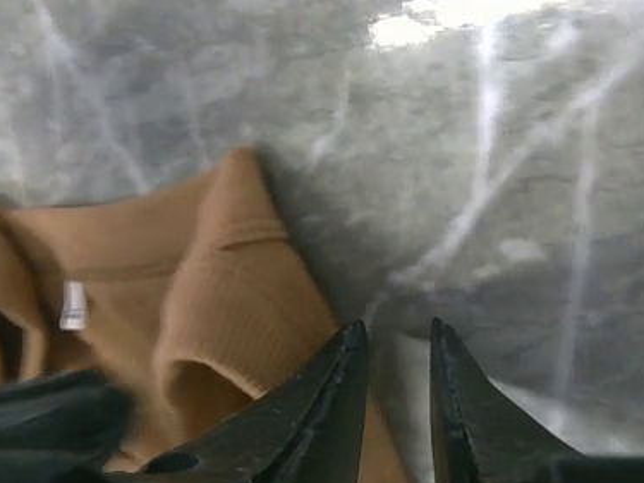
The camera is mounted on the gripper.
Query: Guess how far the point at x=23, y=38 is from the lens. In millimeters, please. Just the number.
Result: 202
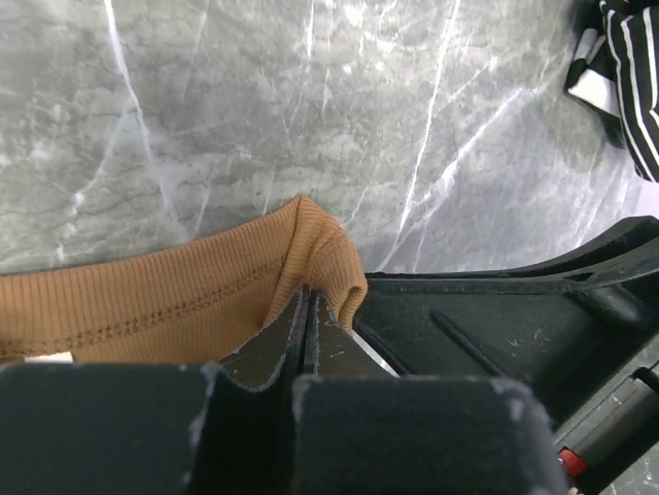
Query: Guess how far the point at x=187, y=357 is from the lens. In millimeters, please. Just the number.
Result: 141
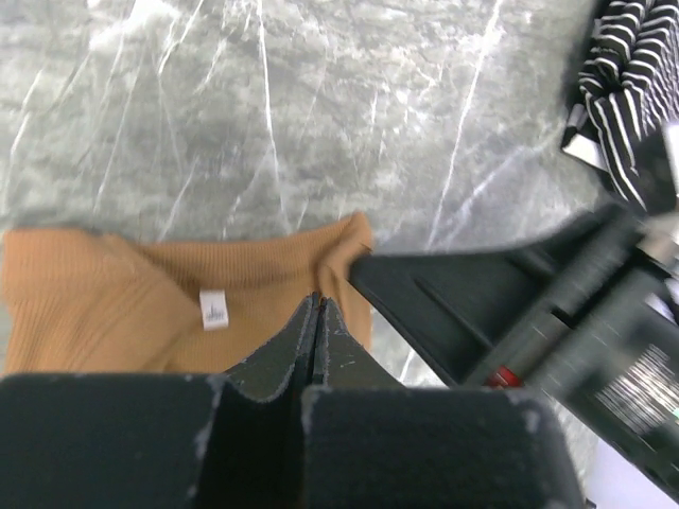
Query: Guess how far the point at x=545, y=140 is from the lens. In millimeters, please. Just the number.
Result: 337
